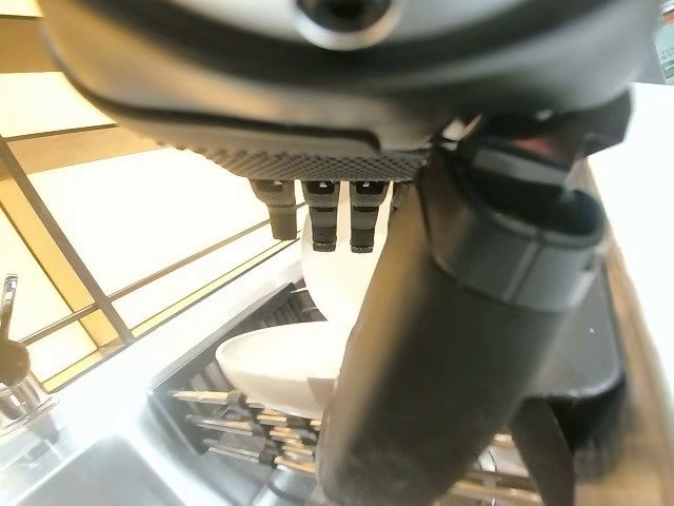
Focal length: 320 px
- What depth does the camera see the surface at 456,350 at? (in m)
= 0.061
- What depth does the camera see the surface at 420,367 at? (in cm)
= 6.6
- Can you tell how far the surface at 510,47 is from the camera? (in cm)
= 4.2
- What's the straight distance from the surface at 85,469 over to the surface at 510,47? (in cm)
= 41.2
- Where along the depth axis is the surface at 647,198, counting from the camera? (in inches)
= 5.8
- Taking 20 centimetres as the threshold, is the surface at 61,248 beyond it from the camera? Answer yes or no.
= yes
